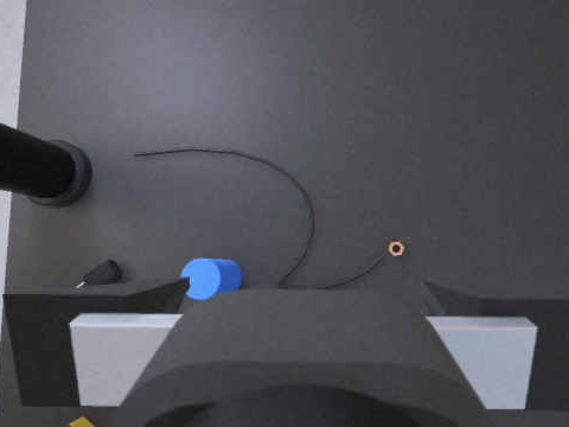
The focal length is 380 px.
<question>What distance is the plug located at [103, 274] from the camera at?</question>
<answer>Around 48.0 cm.</answer>
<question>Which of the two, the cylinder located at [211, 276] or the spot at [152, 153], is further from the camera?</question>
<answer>The spot at [152, 153] is further away.</answer>
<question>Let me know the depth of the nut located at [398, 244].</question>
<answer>44.8 cm from the camera.</answer>
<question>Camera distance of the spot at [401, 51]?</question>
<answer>Around 49.0 cm.</answer>
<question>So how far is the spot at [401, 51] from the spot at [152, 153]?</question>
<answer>About 35.7 cm.</answer>
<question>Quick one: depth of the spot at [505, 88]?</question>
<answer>46.4 cm from the camera.</answer>
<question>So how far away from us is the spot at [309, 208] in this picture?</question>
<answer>The camera is 47.4 cm from the spot at [309, 208].</answer>
